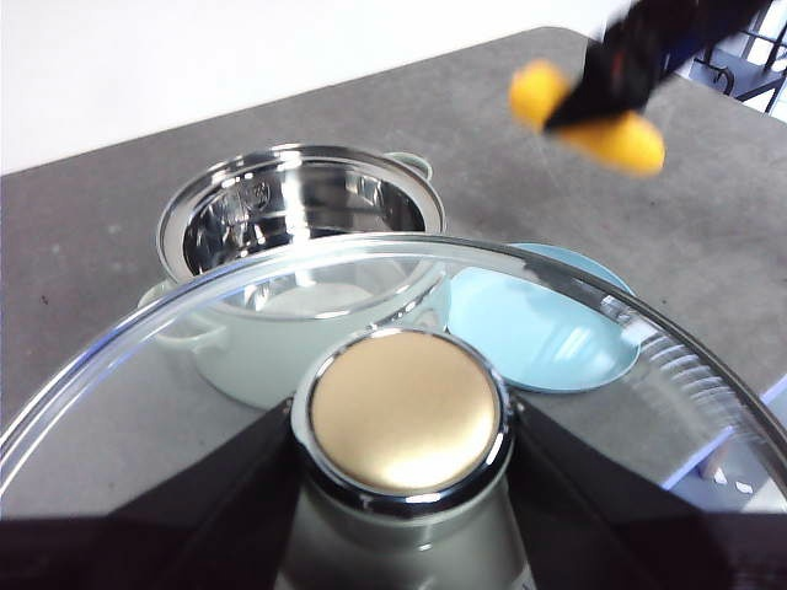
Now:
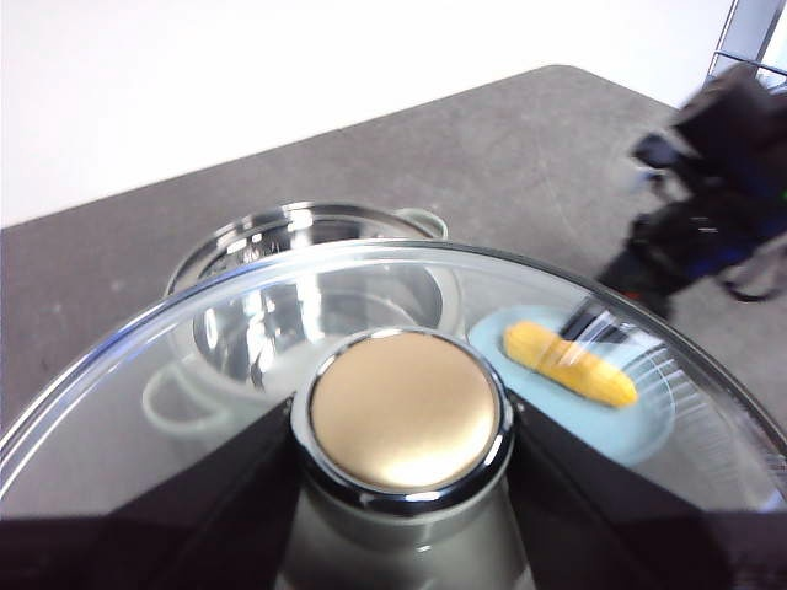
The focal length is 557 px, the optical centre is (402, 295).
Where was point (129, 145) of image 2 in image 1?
[124, 96]
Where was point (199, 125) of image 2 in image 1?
[193, 78]
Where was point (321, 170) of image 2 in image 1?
[313, 124]
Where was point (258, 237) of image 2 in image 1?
[250, 176]
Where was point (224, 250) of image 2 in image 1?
[218, 185]
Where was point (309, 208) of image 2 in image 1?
[299, 149]
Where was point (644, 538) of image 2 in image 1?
on the gripper
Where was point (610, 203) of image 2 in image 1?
[595, 157]
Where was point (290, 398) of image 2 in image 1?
moved
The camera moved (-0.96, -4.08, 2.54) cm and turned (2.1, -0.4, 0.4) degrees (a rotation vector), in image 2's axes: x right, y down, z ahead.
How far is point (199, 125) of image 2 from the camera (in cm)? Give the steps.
Match in image 1: (193, 78)
Lens distortion: small
Without the rotation = (193, 78) rotated by (-2.1, 0.4, -0.4) degrees = (199, 103)
Parallax in y = 103 − 125 = -22 px
Pixels from centre = 103 − 295 = -192 px
Depth = (focal length × move down − pixels from centre × move ahead) ÷ parallax = (557 × (-4.08) − (-192) × 2.54) ÷ (-22) = (-2272.56 − (-487.68)) ÷ (-22) = -1784.88 ÷ (-22) = 81.1 cm
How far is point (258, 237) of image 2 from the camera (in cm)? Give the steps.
Match in image 1: (250, 176)
Lens distortion: small
Without the rotation = (250, 176) rotated by (-2.1, 0.4, -0.4) degrees = (254, 198)
Parallax in y = 198 − 237 = -39 px
Pixels from centre = 198 − 295 = -97 px
Depth = (focal length × move down − pixels from centre × move ahead) ÷ parallax = (557 × (-4.08) − (-97) × 2.54) ÷ (-39) = (-2272.56 − (-246.38)) ÷ (-39) = -2026.18 ÷ (-39) = 52.0 cm
